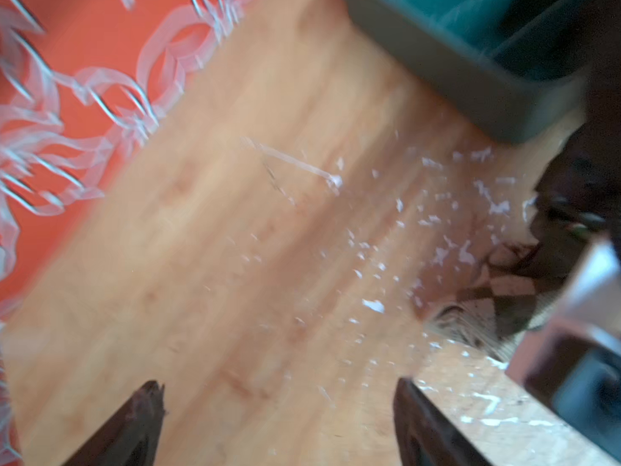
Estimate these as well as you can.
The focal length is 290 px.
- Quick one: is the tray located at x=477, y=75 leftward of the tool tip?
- no
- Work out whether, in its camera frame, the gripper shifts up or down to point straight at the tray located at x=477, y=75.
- up
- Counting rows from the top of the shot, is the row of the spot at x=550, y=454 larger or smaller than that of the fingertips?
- larger
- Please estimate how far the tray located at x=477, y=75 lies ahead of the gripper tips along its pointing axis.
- 20.1 centimetres
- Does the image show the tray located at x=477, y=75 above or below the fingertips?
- above
